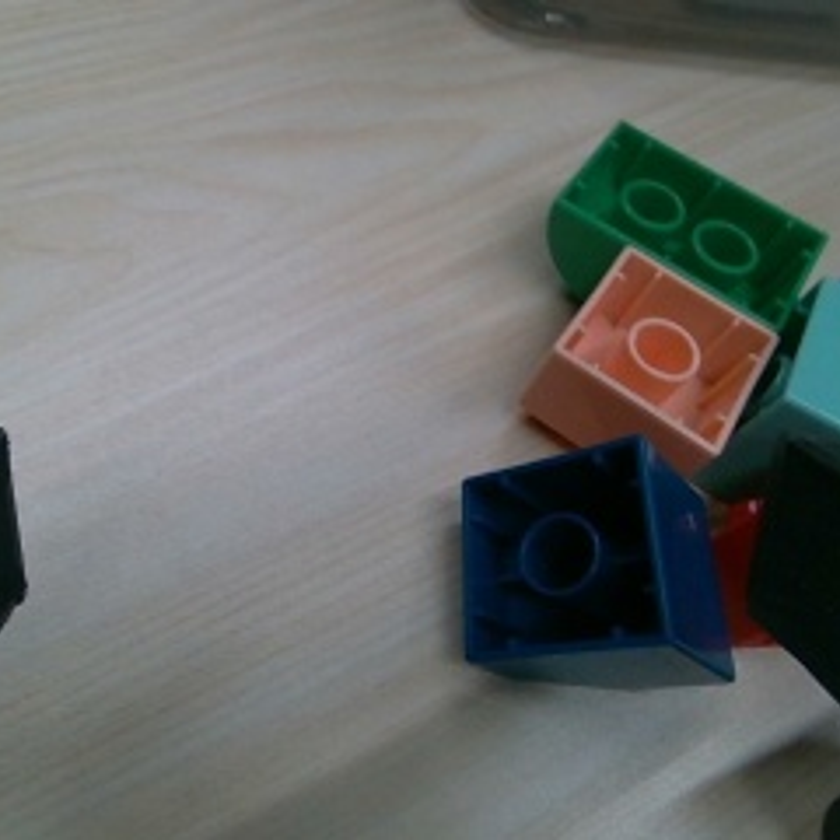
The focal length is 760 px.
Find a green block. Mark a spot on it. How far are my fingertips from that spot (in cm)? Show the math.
Where the fingertips would meet: pixel (378, 470), depth ≈ 11.4 cm
Green block: pixel (684, 239), depth ≈ 15.9 cm
Ahead = object depth − fingertip depth = 15.9 − 11.4 = 4.5 cm
Right of the fingertips ≈ 6.8 cm
Down from the fingertips ≈ -4.5 cm
Total distance = √(ahead² + right² + down²) = √(4.5² + 6.8² + (-4.5)²) = 9.3 cm
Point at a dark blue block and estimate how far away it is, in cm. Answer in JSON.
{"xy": [586, 561], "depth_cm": 11.8}
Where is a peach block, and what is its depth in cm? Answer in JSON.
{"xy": [656, 358], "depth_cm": 14.1}
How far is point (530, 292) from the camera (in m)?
0.167
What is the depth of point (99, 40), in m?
0.192
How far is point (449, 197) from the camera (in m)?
0.178
